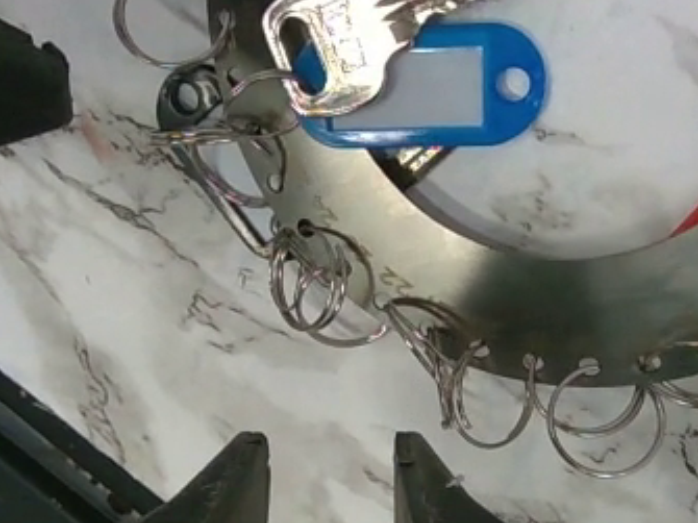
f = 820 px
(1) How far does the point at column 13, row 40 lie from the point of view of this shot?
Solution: Approximately 116 mm.
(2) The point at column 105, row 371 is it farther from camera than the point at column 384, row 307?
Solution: Yes.
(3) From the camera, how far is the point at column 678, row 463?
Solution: Approximately 171 mm.
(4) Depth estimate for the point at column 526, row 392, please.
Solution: Approximately 179 mm.
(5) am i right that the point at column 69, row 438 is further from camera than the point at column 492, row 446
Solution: Yes.
